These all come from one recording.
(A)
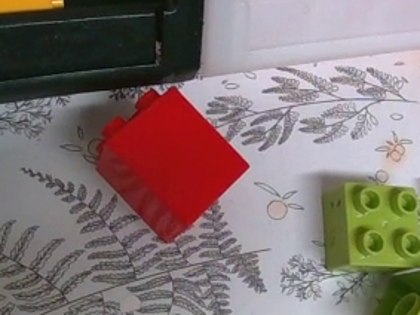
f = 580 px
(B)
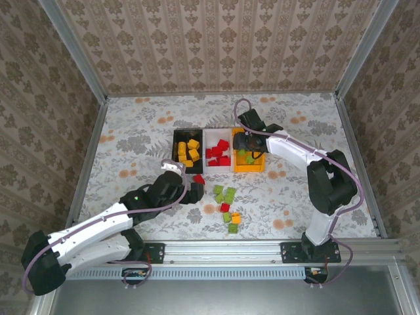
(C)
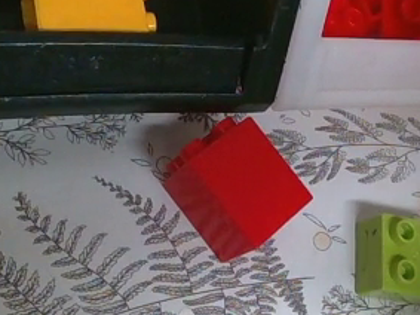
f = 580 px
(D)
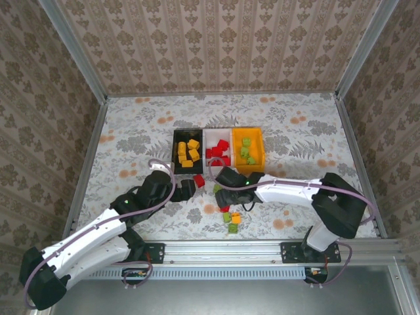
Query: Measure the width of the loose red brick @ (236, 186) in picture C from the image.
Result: That'd be about 0.042 metres.
